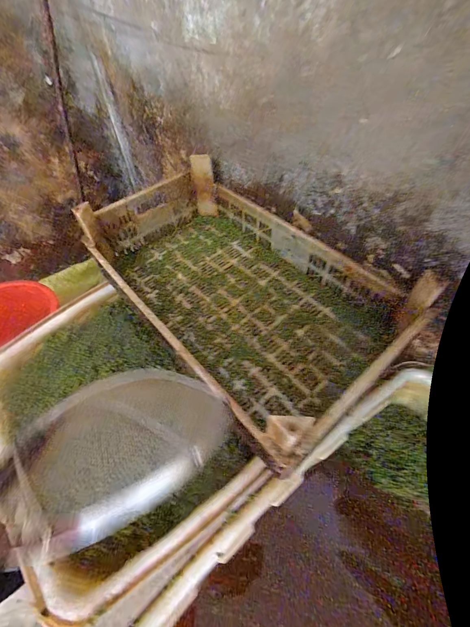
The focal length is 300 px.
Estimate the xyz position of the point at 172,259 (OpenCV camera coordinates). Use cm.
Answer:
(-17.1, -14.6, 81.8)

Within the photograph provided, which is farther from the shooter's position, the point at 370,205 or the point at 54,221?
the point at 54,221

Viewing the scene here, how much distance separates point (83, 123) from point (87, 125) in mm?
15

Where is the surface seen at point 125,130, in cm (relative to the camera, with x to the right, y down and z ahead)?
(-41.3, -69.1, 113.7)

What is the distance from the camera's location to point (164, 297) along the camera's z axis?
0.743 metres

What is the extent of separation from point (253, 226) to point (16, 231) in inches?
39.46

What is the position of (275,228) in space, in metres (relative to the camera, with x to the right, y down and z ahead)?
(0.102, -0.213, 0.753)

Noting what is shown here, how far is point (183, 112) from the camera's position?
81.5 cm

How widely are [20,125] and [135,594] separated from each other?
132.3cm

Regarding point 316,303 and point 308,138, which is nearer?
point 308,138

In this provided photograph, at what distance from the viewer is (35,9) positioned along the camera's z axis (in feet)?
2.859

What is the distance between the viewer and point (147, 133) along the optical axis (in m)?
1.035

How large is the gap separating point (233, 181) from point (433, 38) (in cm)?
50.1

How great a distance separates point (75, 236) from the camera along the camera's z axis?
1302 millimetres

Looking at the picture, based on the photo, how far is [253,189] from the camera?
771mm

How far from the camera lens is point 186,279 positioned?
77.8 cm

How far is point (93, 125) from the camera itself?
1.229 meters

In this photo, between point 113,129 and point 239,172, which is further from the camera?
point 113,129

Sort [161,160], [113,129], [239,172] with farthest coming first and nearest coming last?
[113,129], [161,160], [239,172]

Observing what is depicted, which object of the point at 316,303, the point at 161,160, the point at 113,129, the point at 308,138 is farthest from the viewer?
the point at 113,129

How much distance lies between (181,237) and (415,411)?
2.398 feet

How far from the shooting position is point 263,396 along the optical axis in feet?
1.888

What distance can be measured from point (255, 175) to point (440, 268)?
47.2 cm
